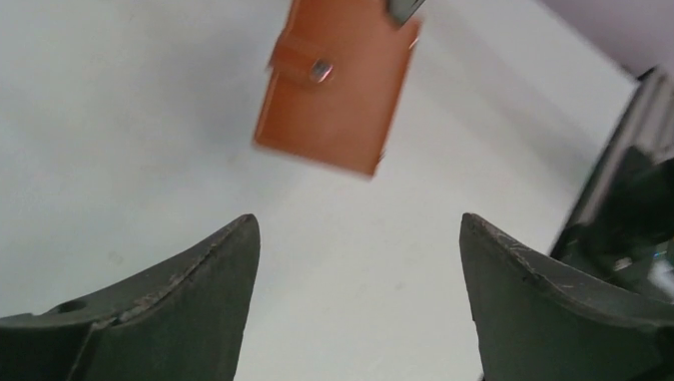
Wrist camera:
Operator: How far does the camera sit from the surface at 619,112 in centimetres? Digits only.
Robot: 50.7
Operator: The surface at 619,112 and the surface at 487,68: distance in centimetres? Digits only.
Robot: 19.1
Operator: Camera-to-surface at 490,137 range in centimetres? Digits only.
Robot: 41.9
